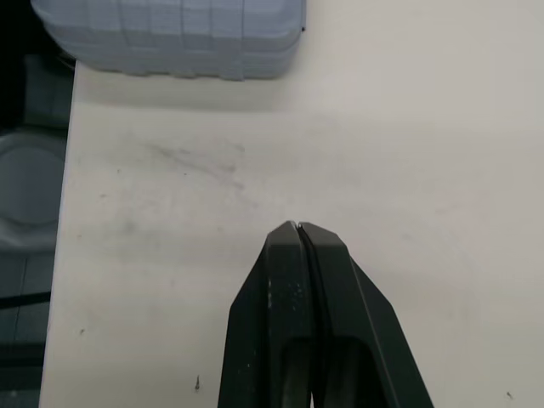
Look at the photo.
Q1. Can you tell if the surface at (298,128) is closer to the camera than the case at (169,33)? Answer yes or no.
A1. No

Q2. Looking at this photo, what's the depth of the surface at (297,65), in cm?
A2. Around 17.6 cm

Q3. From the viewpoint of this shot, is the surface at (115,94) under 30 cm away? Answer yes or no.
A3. Yes

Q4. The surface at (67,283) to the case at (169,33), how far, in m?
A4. Around 0.129 m

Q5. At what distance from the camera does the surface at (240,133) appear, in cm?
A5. Around 17.5 cm

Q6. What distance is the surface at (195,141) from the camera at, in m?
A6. Around 0.174 m

